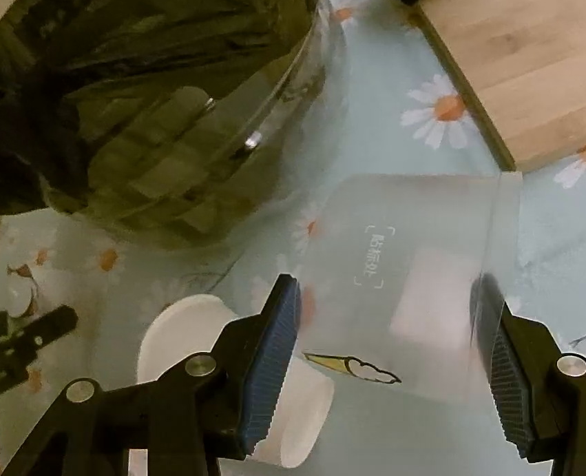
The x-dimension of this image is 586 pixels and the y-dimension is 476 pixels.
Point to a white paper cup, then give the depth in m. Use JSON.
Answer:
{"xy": [184, 332], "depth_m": 0.215}

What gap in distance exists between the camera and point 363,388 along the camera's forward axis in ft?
0.72

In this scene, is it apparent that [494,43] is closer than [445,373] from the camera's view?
No

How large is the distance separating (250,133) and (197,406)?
6.24 inches

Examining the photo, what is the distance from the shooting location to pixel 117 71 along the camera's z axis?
5.45 inches

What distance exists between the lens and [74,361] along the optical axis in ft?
1.09

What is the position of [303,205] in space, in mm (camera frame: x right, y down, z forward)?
(7, -21, 279)

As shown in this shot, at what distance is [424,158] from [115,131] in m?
0.18

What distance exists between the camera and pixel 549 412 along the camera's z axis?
0.207 feet

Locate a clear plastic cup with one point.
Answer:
[415,264]

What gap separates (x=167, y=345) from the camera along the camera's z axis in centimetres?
21.0

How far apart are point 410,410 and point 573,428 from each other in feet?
0.52

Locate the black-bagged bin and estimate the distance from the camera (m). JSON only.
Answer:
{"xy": [139, 52], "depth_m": 0.138}

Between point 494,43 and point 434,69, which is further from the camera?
point 434,69

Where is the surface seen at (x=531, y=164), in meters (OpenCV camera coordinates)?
(0.132, -0.039, 0.207)

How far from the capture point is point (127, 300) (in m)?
0.32

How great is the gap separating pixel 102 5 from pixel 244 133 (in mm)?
98

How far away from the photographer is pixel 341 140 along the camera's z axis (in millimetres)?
284

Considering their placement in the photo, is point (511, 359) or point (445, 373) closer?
point (511, 359)

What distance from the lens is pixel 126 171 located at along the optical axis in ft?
0.61
